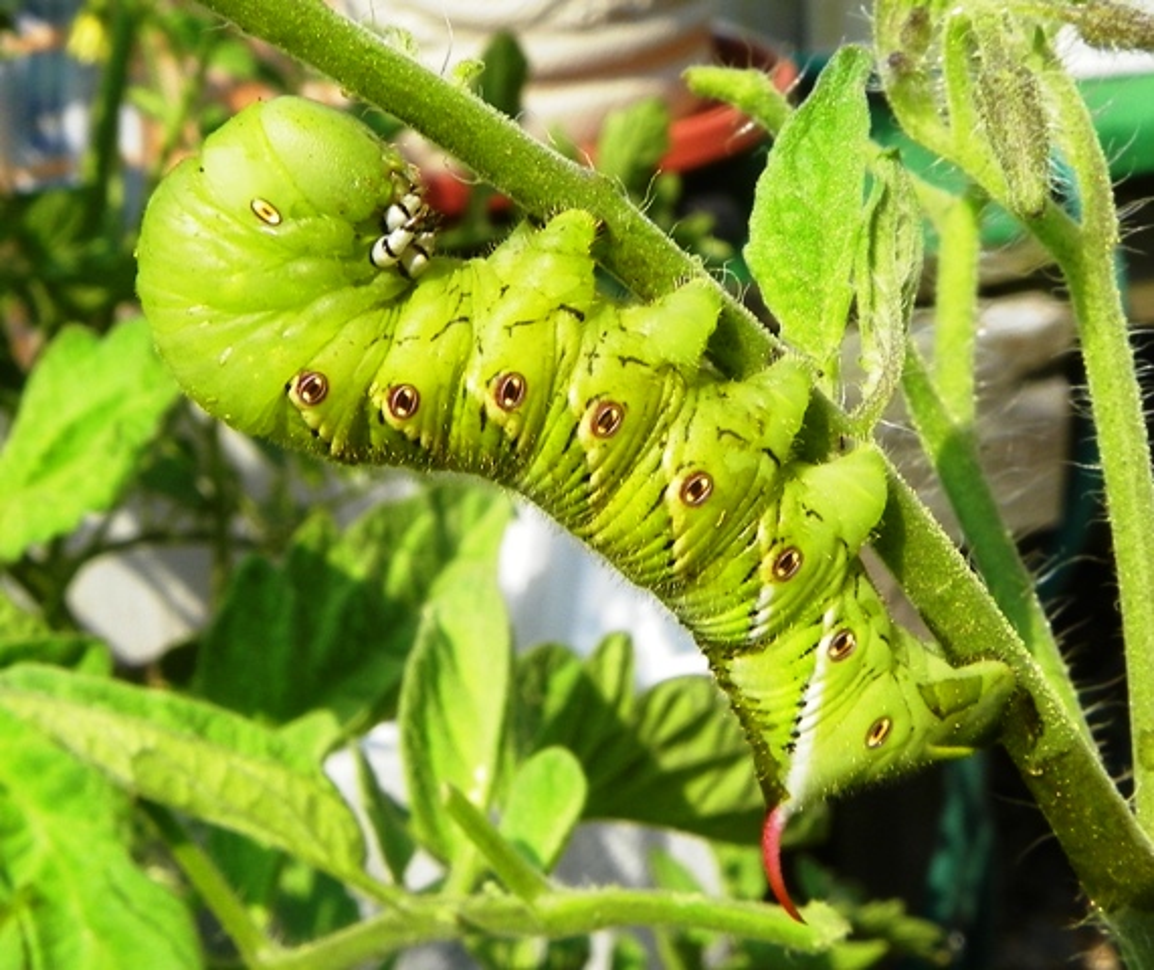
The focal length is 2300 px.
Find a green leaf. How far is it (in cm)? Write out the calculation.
Position in the image: (813, 209)
Endpoints: (797, 346), (845, 47)
Apparent size = √((845 − 797)² + (346 − 47)²) = 303 px
True size ≈ 2.1 cm
Depth = focal length × true size ÷ apparent size = 2300 × 2.1 ÷ 303 = 15.9 cm
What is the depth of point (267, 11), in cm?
14.2
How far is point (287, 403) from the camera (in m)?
0.18
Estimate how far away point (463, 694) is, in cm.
22.7
